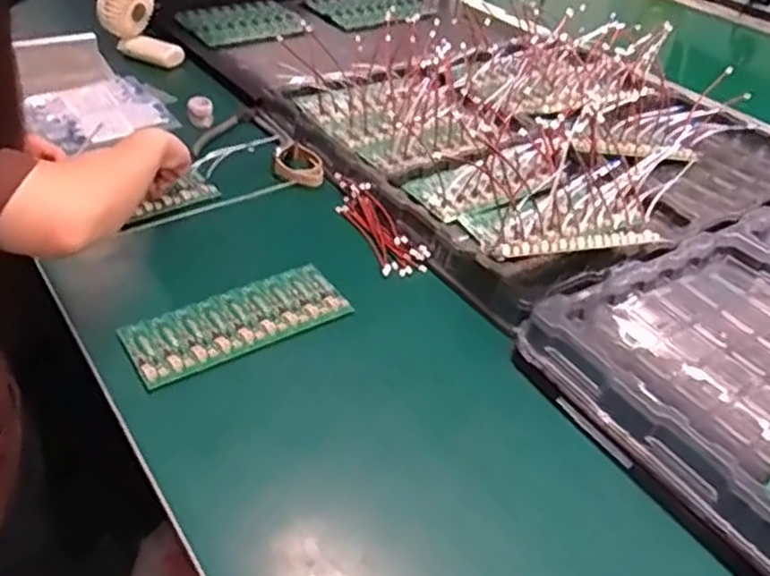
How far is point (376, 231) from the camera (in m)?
0.762
